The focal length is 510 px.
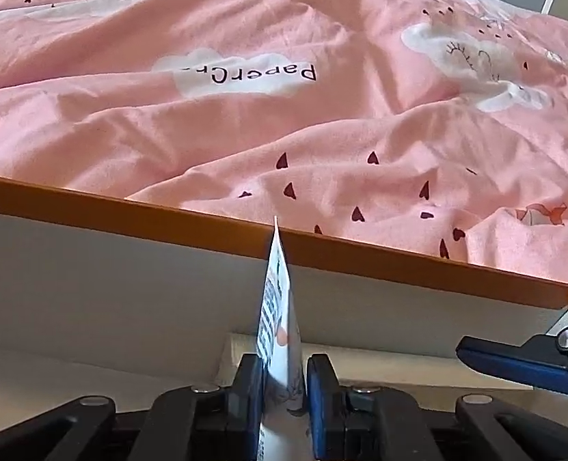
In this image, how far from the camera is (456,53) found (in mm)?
621

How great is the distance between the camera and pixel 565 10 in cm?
176.6

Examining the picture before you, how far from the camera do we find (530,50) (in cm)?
73.4

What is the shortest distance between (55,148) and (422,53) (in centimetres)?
46.5

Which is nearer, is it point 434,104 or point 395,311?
point 395,311

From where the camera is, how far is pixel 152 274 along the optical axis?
195 millimetres

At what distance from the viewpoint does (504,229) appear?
0.355m

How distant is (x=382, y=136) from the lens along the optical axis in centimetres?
43.5

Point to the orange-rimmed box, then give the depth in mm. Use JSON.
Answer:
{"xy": [217, 229], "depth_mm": 182}

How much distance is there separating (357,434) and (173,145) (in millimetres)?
323

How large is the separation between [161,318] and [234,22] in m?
0.433

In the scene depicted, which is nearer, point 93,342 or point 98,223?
point 98,223

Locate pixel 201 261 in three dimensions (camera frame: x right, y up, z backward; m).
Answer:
(-0.031, -0.012, -0.191)

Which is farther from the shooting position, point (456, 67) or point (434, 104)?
point (456, 67)

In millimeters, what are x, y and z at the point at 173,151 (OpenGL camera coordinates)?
(-84, 60, -382)

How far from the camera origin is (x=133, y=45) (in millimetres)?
492

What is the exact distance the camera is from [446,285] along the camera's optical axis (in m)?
0.209

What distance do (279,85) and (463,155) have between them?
0.625ft
